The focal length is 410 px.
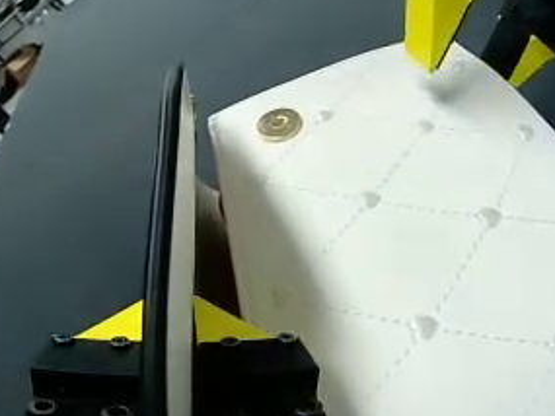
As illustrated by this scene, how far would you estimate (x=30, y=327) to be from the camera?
0.271 meters

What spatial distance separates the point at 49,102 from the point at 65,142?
0.657 feet

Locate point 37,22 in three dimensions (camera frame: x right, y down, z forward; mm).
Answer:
(-2989, -2380, 4232)

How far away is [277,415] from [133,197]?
0.270 metres

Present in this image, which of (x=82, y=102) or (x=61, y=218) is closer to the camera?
(x=61, y=218)

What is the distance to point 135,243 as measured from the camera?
278 mm

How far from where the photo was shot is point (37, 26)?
14.087 feet

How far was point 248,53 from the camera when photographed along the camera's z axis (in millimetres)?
367

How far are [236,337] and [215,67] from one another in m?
0.334

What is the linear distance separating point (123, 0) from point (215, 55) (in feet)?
1.799

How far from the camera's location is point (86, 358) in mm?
77

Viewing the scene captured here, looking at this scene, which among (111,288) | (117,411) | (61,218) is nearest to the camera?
(117,411)

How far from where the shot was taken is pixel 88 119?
0.453 metres

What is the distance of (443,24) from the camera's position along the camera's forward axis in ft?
0.464

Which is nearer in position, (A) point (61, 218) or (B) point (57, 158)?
(A) point (61, 218)

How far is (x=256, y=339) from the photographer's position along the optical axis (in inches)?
3.68

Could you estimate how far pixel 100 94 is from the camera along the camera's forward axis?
1.602ft

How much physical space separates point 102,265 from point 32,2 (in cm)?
506.9

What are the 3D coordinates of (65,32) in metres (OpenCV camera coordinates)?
(-0.539, -0.459, 0.897)

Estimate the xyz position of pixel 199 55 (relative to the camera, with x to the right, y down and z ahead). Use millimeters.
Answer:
(-79, -163, 413)

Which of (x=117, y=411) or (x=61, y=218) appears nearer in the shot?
(x=117, y=411)

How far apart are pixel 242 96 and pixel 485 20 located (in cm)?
20.4

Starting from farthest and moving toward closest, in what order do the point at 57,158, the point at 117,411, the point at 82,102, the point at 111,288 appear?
the point at 82,102 → the point at 57,158 → the point at 111,288 → the point at 117,411
